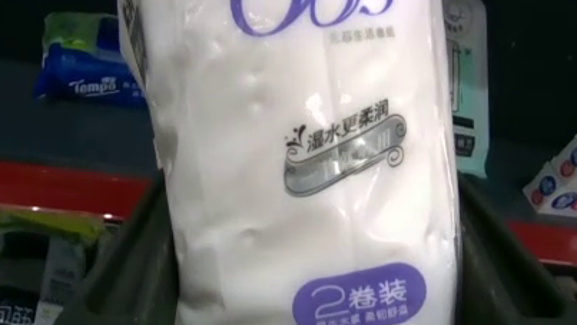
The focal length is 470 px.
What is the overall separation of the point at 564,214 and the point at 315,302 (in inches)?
19.65

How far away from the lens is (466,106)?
1.658 ft

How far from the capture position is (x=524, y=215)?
48.9 centimetres

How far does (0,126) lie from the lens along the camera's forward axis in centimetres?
39.5

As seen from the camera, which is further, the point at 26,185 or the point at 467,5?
the point at 467,5

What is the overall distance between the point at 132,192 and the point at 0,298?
40.7cm

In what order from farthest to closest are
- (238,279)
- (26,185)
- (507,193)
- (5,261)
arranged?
(5,261), (507,193), (26,185), (238,279)

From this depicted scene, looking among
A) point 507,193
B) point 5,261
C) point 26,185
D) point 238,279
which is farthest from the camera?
point 5,261

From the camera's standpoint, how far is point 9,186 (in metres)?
0.372

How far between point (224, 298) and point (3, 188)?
35.2 centimetres

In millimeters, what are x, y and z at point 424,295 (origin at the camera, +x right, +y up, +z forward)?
(28, -28, 98)

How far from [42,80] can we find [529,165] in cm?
52.4

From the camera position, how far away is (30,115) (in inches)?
16.25

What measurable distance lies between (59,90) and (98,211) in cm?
12.1

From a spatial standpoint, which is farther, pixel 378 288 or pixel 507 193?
pixel 507 193

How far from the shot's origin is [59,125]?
41.2 centimetres

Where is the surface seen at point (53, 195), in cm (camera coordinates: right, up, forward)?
(-19.5, -2.7, 38.0)

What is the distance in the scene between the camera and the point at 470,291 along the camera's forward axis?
101mm

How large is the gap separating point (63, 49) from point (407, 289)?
0.417m

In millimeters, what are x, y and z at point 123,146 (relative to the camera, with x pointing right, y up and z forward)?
(-146, 14, 412)

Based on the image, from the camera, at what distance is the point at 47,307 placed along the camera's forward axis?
0.661 metres

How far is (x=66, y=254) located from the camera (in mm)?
726

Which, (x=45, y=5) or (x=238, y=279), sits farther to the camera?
(x=45, y=5)
